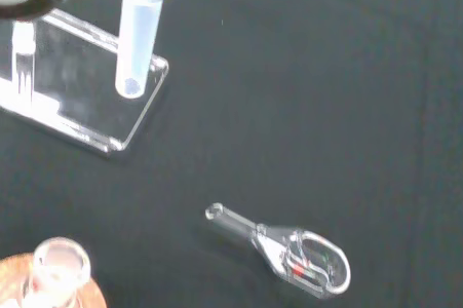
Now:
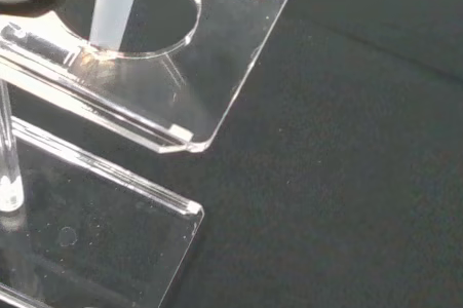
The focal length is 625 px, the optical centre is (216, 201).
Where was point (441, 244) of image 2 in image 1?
[342, 102]
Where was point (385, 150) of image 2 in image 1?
[301, 40]
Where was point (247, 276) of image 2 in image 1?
[202, 111]
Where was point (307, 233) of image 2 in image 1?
[245, 88]
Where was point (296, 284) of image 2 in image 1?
[237, 119]
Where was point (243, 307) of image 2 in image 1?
[199, 129]
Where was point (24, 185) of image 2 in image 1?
[34, 41]
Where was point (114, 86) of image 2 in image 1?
out of view
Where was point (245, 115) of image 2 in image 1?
[197, 10]
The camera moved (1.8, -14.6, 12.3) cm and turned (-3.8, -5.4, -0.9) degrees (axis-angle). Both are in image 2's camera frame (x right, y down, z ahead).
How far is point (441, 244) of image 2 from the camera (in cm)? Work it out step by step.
In image 1: (342, 102)
Lens distortion: small
Without the rotation = (342, 102) rotated by (3.8, 5.4, 0.9) degrees = (409, 59)
Parallax in y = 59 - 244 = -185 px
Pixels from centre = 59 - 201 = -142 px
Depth = (focal length * move down - pixels from centre * move ahead) / parallax = (625 * (-14.6) - (-142) * 12.3) / (-185) = (-9125 - (-1746.6)) / (-185) = -7378.4 / (-185) = 39.9 cm
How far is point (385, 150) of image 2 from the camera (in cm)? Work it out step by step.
In image 1: (301, 40)
Lens distortion: small
Without the rotation = (301, 40) rotated by (3.8, 5.4, 0.9) degrees = (367, -7)
Parallax in y = -7 - 150 = -157 px
Pixels from centre = -7 - 201 = -208 px
Depth = (focal length * move down - pixels from centre * move ahead) / parallax = (625 * (-14.6) - (-208) * 12.3) / (-157) = (-9125 - (-2558.4)) / (-157) = -6566.6 / (-157) = 41.8 cm
